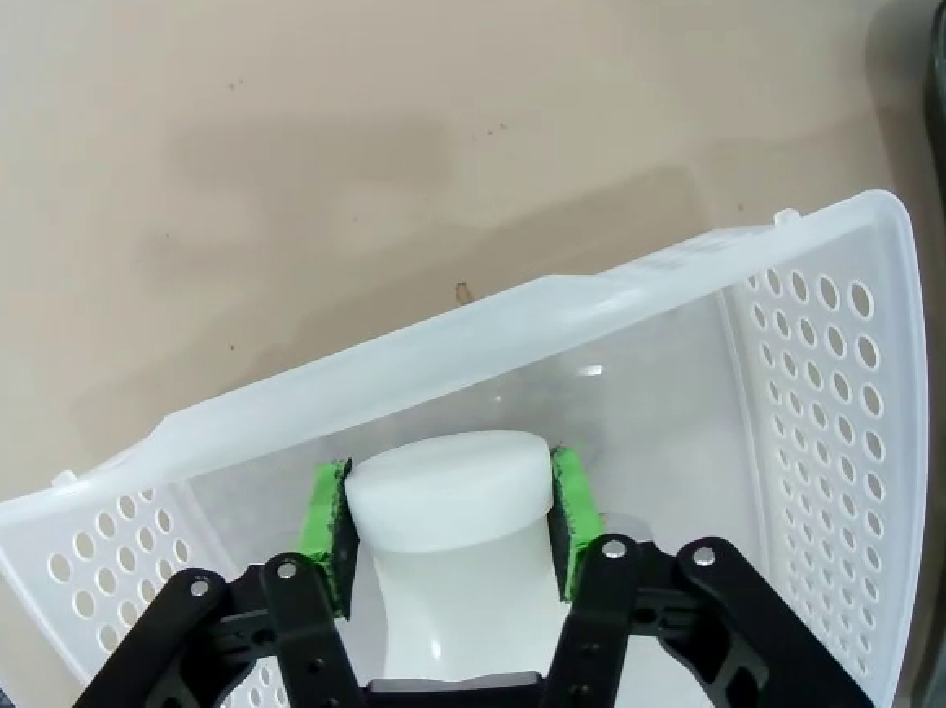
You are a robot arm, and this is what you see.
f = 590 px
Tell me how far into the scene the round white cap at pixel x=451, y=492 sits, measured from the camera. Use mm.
~126 mm
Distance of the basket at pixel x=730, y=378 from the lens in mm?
~163 mm
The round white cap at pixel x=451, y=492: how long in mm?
~48 mm
